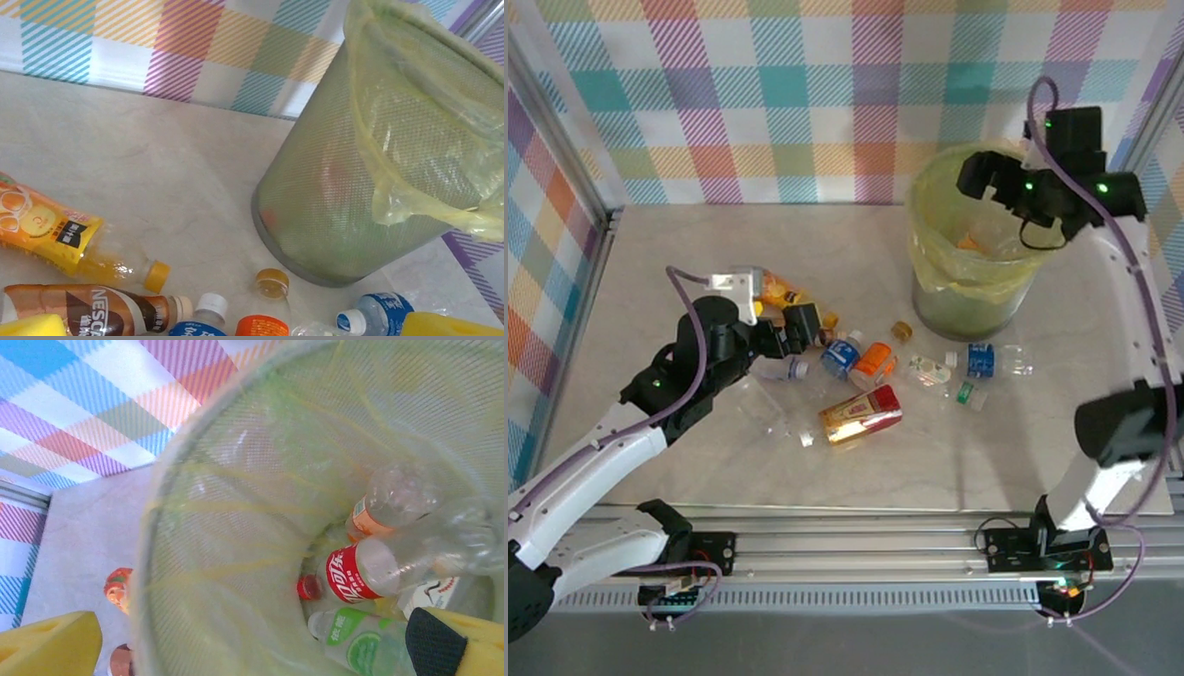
Find the gripper displacement, left-right and up-down in the camera view, that aligns it with the yellow-green bag near [423, 127]. Say it as you would aloud.
Right by one hundred fifty-three millimetres, then up by thirteen millimetres
would 130 millimetres of forward travel leave the gripper short of the yellow-green bag near [423, 127]
Yes or no?
Yes
